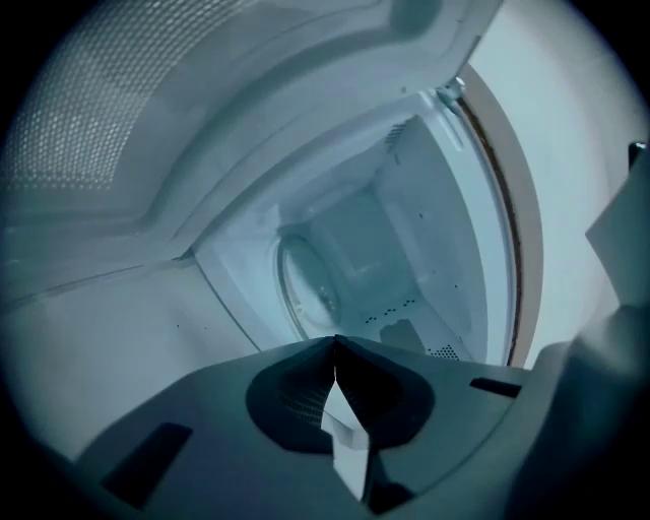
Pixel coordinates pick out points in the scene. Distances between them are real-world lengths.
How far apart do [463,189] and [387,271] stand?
0.268m

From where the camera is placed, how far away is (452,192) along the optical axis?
87 mm

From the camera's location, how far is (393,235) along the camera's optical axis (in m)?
0.307

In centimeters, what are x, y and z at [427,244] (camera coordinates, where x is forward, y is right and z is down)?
(20.9, 14.7, -2.3)

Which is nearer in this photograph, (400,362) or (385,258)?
(400,362)

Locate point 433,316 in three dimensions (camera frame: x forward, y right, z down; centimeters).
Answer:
(27.1, 21.3, 11.7)

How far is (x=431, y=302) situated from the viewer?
0.292 metres

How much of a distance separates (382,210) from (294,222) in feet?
0.592

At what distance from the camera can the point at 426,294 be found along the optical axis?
0.309m

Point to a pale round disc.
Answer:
(310, 289)

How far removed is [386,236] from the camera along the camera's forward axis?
311 mm

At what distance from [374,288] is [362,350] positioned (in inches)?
11.25

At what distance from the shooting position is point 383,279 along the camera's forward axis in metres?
0.339

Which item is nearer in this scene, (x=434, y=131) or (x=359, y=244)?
(x=434, y=131)

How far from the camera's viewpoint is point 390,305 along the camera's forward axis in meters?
0.351

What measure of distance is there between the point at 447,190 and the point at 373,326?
0.323m

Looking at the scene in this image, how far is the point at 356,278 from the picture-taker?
35.0 cm

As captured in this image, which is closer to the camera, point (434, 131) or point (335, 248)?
point (434, 131)
